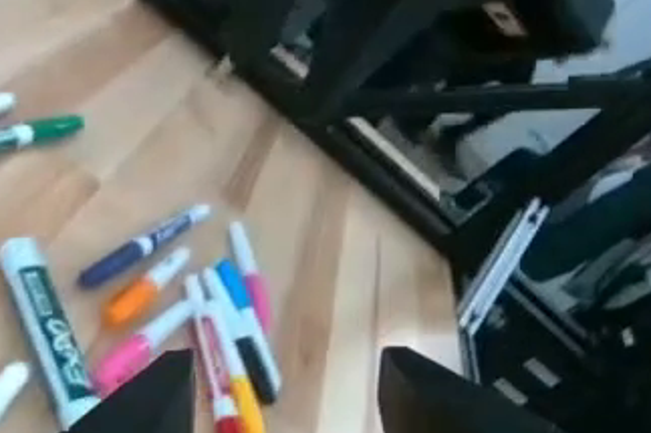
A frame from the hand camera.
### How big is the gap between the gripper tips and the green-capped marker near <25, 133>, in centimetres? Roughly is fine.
28 centimeters

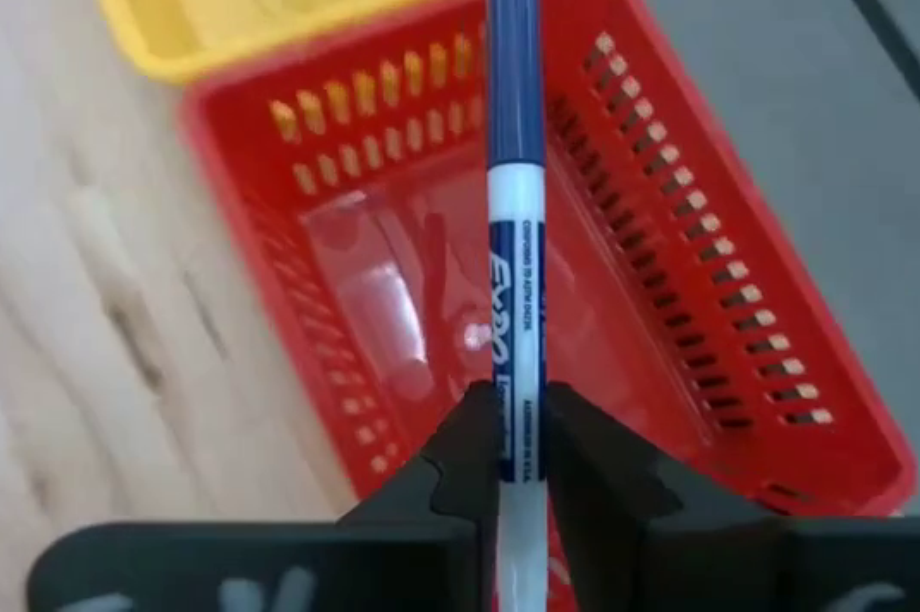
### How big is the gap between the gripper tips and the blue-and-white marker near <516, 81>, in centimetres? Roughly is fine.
6 centimeters

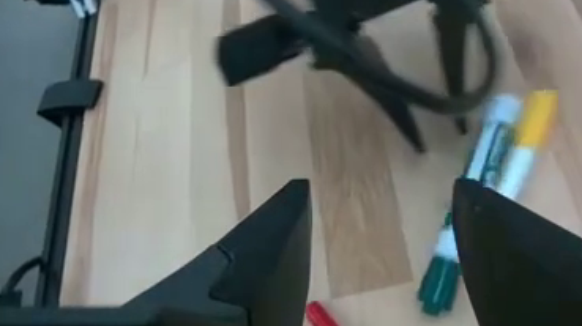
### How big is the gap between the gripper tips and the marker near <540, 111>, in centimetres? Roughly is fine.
20 centimeters

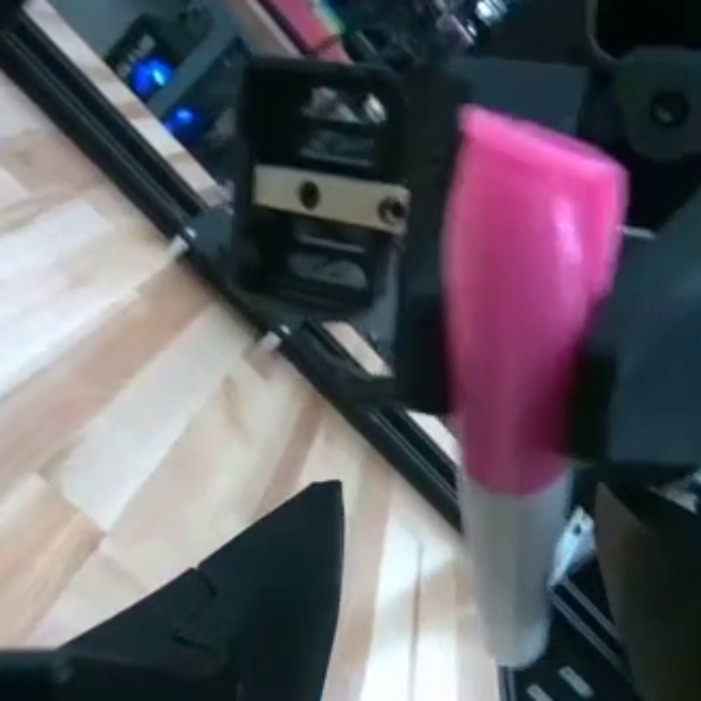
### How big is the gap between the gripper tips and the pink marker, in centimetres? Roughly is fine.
7 centimeters

